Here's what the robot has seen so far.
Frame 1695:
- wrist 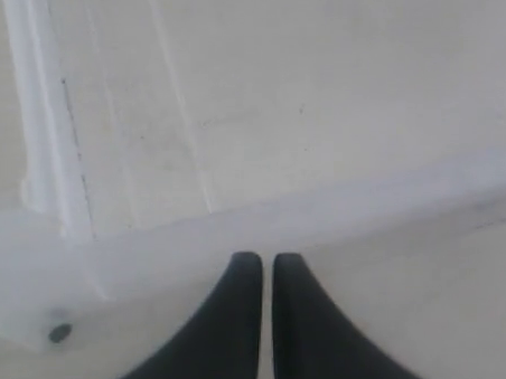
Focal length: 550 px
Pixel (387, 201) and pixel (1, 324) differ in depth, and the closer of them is pixel (1, 324).
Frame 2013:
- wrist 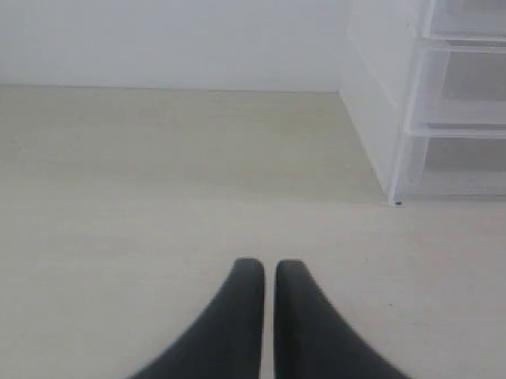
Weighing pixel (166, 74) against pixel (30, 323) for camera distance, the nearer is pixel (30, 323).
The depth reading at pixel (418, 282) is 41 cm.
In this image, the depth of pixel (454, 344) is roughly 36 cm.
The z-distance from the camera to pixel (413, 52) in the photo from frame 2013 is 43 cm.
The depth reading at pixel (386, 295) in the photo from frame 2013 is 40 cm.
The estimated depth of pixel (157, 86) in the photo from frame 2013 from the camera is 69 cm.
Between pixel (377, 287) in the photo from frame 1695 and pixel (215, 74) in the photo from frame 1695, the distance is 11 cm.
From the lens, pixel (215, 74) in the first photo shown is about 22 cm away.
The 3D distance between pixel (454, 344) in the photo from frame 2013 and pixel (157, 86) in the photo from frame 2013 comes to 47 cm.
